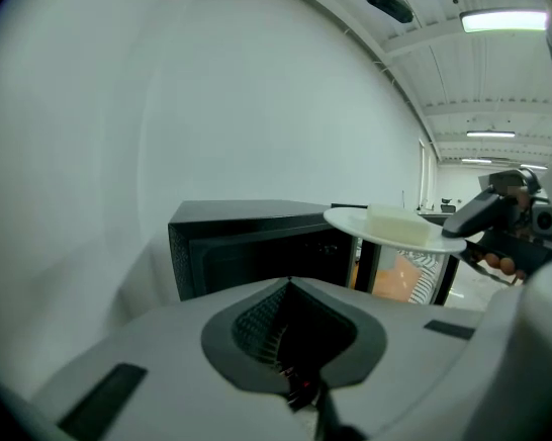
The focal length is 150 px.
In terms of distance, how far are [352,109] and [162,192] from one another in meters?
1.397

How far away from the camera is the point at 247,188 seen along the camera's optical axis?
0.700 meters

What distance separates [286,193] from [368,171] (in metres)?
0.908

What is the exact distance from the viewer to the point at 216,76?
19.78 inches

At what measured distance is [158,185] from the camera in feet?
1.690

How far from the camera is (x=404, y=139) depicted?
1591mm

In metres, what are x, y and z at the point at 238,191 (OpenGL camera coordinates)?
(-0.174, 0.130, -0.682)

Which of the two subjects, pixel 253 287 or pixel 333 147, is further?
pixel 333 147

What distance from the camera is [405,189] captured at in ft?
5.916

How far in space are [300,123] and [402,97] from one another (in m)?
2.399

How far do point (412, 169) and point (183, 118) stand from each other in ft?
10.053

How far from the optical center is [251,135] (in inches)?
25.69

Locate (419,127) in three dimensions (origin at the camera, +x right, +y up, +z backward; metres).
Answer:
(2.859, 1.813, -1.963)

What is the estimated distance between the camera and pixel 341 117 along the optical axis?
911 millimetres

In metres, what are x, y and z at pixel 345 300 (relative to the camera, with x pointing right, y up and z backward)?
(0.035, -0.042, -0.070)

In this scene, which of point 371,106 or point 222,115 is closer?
point 222,115

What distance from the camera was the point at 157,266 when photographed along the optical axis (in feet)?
1.849

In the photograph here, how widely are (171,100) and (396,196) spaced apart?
7.703 feet

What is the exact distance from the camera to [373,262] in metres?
0.305

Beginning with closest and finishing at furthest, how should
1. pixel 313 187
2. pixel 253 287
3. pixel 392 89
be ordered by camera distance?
pixel 253 287
pixel 313 187
pixel 392 89

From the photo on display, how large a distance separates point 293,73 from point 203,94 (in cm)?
56.3

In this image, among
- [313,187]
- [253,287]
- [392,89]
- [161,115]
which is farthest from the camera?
[392,89]

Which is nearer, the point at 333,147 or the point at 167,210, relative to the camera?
the point at 167,210
